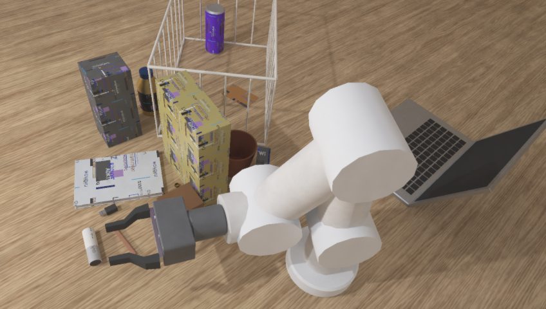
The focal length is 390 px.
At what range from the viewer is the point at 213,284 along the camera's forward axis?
70.9 cm

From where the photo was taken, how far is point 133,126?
0.88m

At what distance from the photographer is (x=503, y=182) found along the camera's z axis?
3.154 feet

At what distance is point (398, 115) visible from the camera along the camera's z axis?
3.473 feet

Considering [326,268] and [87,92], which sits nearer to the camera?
[326,268]

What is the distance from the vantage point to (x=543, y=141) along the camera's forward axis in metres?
1.08

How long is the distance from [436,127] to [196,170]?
663 millimetres

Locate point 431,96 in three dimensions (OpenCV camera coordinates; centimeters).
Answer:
(46.3, -17.0, 115.2)

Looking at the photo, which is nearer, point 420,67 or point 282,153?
point 282,153

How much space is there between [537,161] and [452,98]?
0.28 metres

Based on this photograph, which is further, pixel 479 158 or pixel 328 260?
pixel 479 158

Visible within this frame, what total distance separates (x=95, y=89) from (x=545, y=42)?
1.53 m

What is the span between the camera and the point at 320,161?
495 millimetres

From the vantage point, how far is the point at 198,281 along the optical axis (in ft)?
2.33

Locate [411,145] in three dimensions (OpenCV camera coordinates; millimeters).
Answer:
(346, -22, 988)

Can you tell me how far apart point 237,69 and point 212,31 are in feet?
0.40

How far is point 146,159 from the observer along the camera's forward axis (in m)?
0.86
